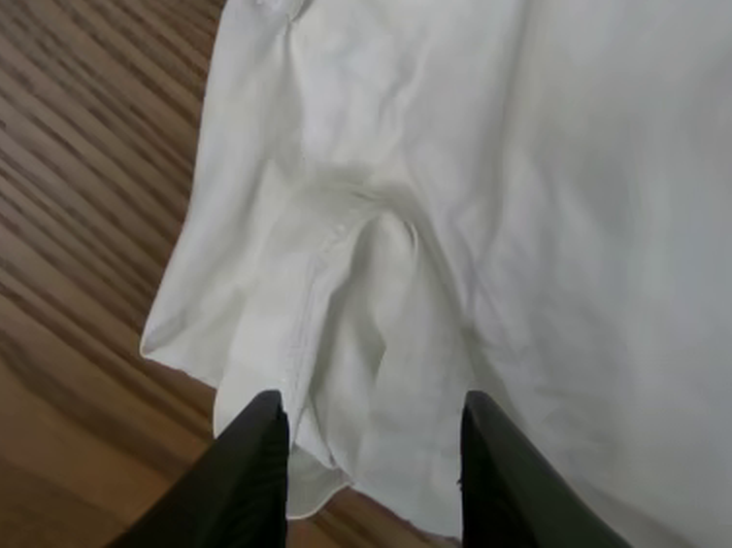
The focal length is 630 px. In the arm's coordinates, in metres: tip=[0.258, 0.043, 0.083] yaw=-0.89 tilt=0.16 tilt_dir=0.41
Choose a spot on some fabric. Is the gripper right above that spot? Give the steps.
Fabric: pixel (597, 189)
Where the gripper would land: (364, 222)
Gap right in the image ≈ 0.070 m
Gap up in the image ≈ 0.008 m
Image right, in the arm's axes = (cos(yaw), sin(yaw)) = (cos(-0.89), sin(-0.89)) = (0.629, -0.777)
Image up, in the arm's axes = (-sin(yaw), cos(yaw)) = (0.777, 0.629)
Move = gap right × image right + gap up × image up = 0.070 × (0.629, -0.777) + 0.008 × (0.777, 0.629) = (0.050, -0.049) m
Goal = tip + move = (0.258, 0.043) + (0.050, -0.049) = (0.308, -0.006) m
Distance to move = √(0.050² + (-0.049)²) = 0.070 m
Lined up (within 0.02 m)? 0.070 ≥ 0.02, so no
